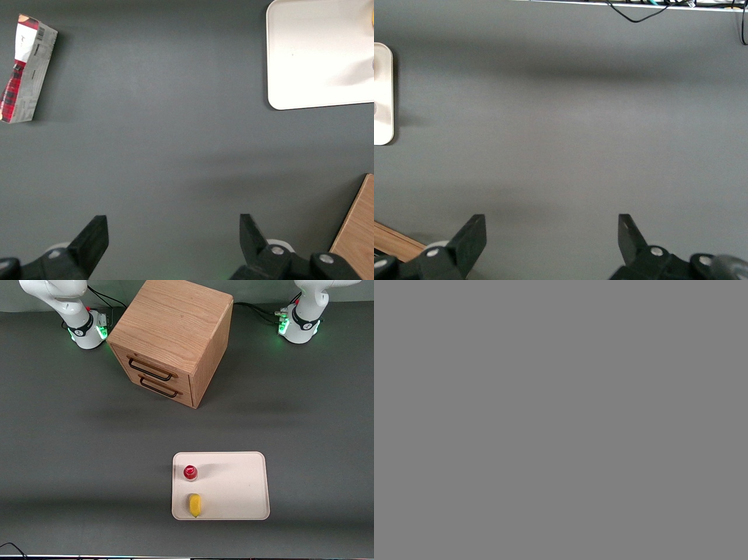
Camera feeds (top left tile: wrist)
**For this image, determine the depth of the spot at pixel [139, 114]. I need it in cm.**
59.3 cm

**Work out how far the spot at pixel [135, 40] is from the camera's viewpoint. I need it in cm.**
56.0 cm

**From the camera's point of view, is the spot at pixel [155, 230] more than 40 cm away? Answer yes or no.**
yes

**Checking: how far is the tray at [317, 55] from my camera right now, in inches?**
22.5 in

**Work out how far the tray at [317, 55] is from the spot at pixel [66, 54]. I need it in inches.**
25.0 in

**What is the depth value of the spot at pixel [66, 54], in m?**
0.565 m

